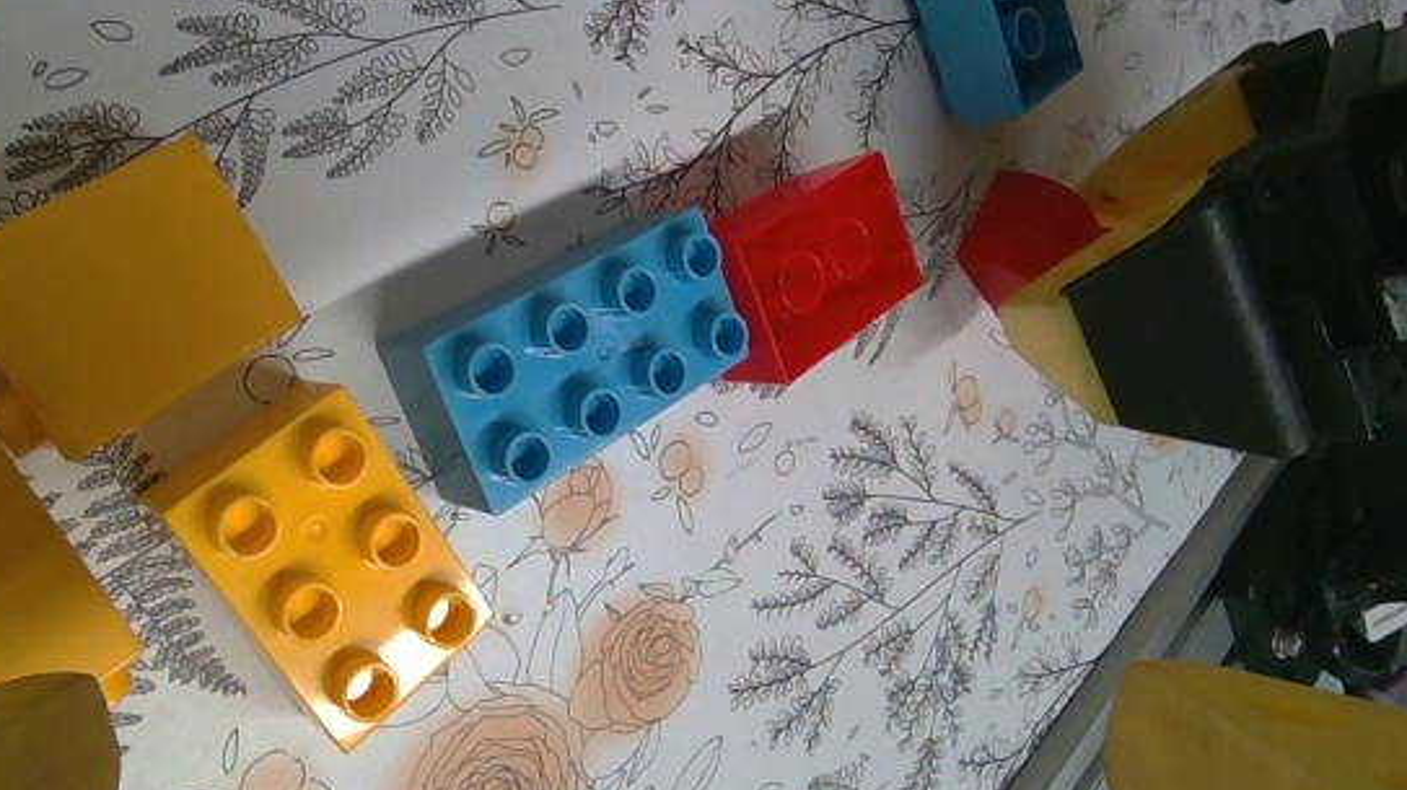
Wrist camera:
distance camera to the blue brick at <573, 356> (centimeters) ... 17.6
the blue brick at <573, 356> estimated length (centimeters) ... 6.6
the blue brick at <573, 356>_width (centimeters) ... 3.1
which farther the small red brick at <820, 265> or the orange brick at <330, 560> ... small red brick
